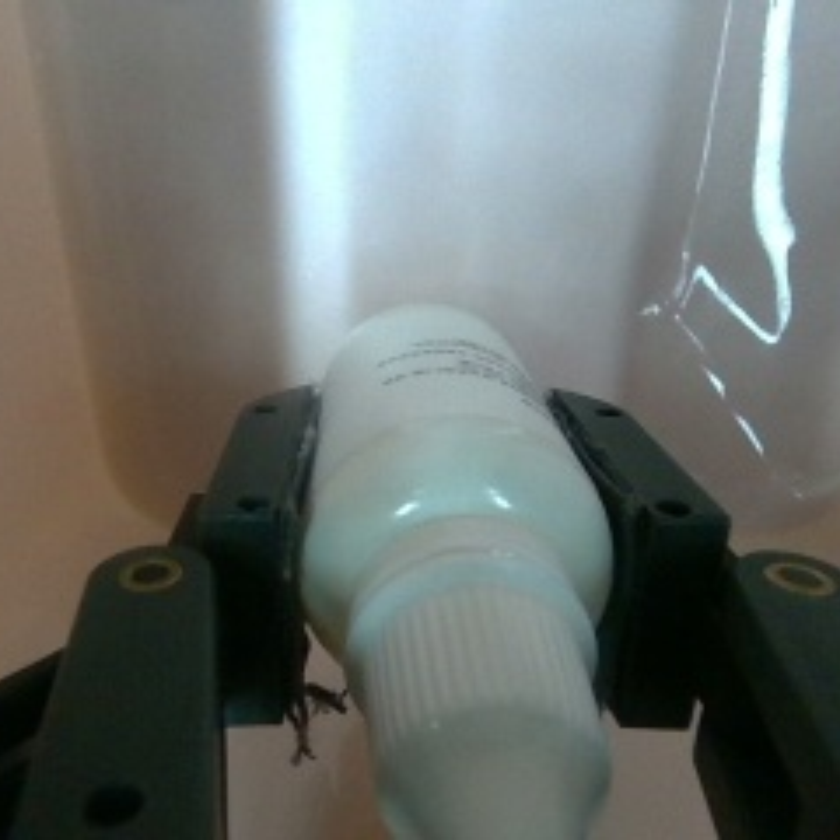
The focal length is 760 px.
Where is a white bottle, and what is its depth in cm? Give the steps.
Position in the image: (460, 533)
Endpoints: (302, 572), (607, 572)
Span in the image = 607 - 302 = 305 px
Real span: about 3.1 cm
Distance from the camera = focal length * real span / span in the image = 760 * 3.1 / 305 = 7.7 cm
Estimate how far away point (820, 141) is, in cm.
11.5
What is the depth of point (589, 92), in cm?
11.3
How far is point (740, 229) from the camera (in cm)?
12.2
